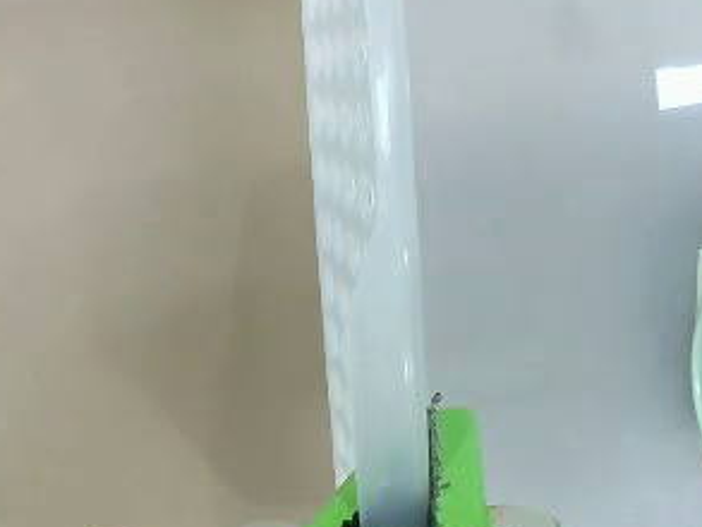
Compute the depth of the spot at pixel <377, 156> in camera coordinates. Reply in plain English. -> Maybe 12.6 cm.
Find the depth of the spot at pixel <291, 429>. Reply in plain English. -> That's 25.1 cm.
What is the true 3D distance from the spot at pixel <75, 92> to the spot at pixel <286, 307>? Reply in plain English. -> I get 8.3 cm.
